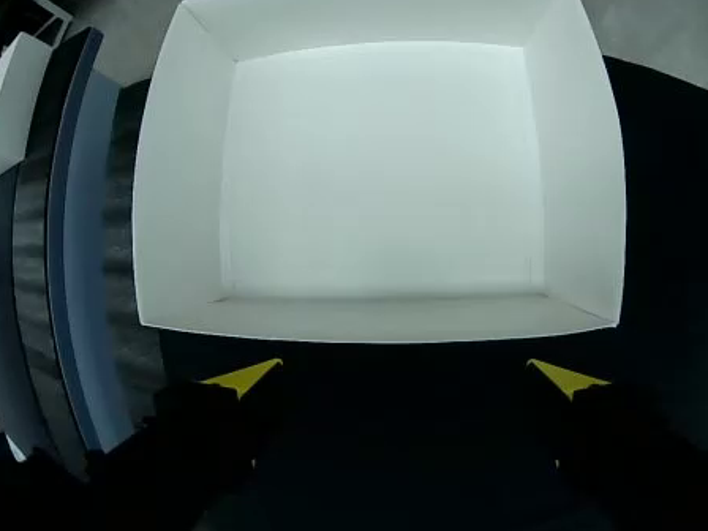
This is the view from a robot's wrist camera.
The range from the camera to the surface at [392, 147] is 13.2 in.
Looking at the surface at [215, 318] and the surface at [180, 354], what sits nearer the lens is the surface at [215, 318].
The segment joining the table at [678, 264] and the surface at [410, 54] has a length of 17.6 in.
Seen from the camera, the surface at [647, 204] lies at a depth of 11.5 in.
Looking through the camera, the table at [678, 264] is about 11.3 in away.
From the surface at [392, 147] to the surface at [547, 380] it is 11.8 in.
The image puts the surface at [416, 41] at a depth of 12.6 in.
